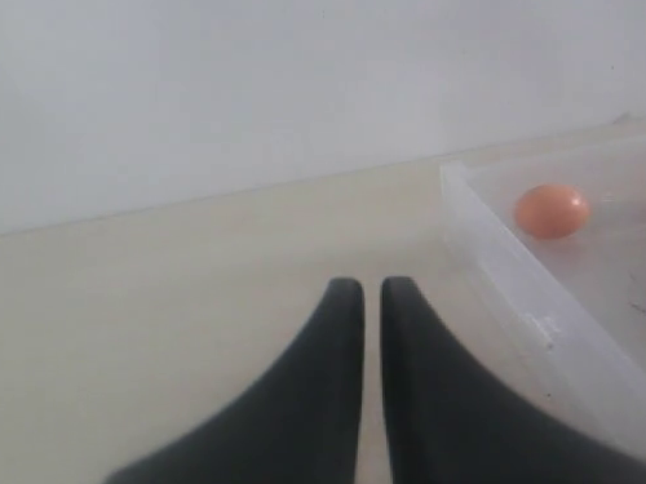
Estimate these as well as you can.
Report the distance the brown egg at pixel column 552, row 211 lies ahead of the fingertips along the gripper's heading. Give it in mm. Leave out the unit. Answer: 342
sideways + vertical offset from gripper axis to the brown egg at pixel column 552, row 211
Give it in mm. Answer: right by 134 and down by 122
